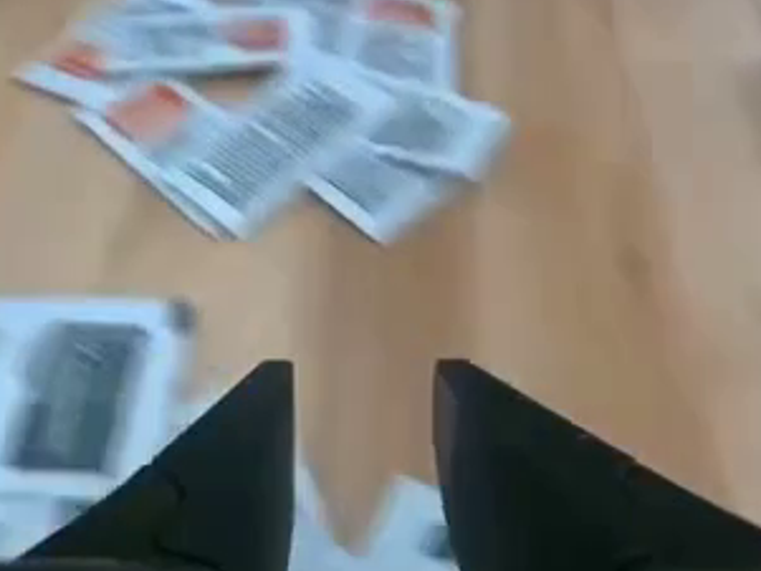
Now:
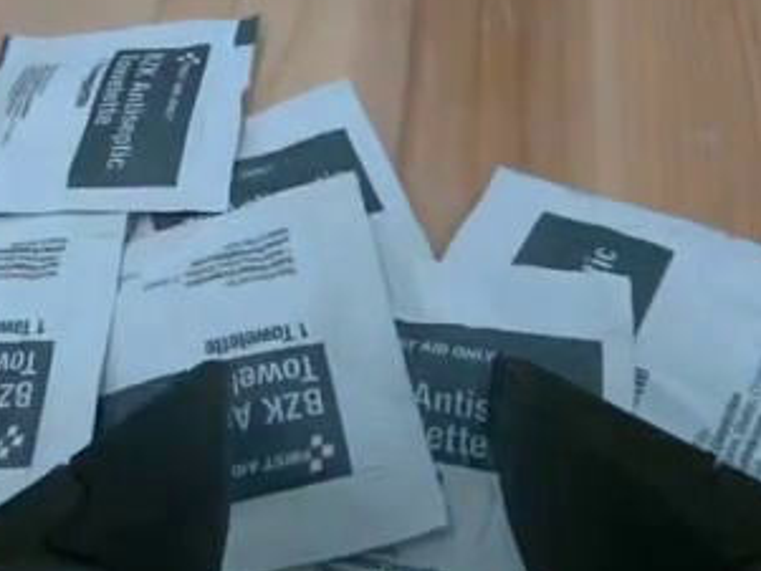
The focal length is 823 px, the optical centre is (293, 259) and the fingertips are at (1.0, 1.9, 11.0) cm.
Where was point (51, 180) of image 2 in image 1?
out of view
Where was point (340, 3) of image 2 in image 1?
[267, 296]
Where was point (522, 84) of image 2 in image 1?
[424, 394]
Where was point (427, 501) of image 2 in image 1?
out of view
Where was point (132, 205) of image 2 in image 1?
[61, 490]
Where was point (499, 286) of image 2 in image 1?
out of view
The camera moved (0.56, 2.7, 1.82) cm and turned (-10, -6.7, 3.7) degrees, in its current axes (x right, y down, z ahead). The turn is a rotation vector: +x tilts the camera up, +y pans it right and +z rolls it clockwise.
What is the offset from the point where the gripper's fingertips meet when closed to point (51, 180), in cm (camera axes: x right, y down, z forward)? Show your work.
Match in image 1: out of view, so can't triangulate
Estimated depth ≈ 14.8 cm
Right of the camera = (x − centre x) × depth ÷ focal length = (51 − 293) × 14.8 ÷ 823 = -4.4 cm
Down from the camera = (y − centre y) × depth ÷ focal length = (180 − 259) × 14.8 ÷ 823 = -1.4 cm
From the fingertips = (right, down, depth) − fingertips = (-4.4, -1.4, 14.8) − (1.0, 1.9, 11.0) = (-5.4, -3.3, 3.8) cm
If I closed now, would that point be between the fingertips? no
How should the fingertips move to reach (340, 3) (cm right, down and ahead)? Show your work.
Match in image 1: (267, 296)
Lens distortion: small
Without the rotation = (267, 296) rotated by (10, 6.7, -3.7) degrees = (362, 150)
Disparity in y = 150 − 3 = 147 px
Pixels from centre = 150 − 259 = -109 px
Depth = (focal length × move down − pixels from centre × move ahead) ÷ disparity = (823 × 2.7 − (-109) × 1.82) ÷ 147 = (2222.1 − (-198.38)) ÷ 147 = 2420.48 ÷ 147 = 16.5 cm
Right of the camera = (x − centre x) × depth ÷ focal length = (340 − 293) × 16.5 ÷ 823 = 0.9 cm
Down from the camera = (y − centre y) × depth ÷ focal length = (3 − 259) × 16.5 ÷ 823 = -5.1 cm
From the fingertips = (right, down, depth) − fingertips = (0.9, -5.1, 16.5) − (1.0, 1.9, 11.0) = (-0.1, -7.0, 5.5) cm
If I closed now, would that point be between the fingertips? no
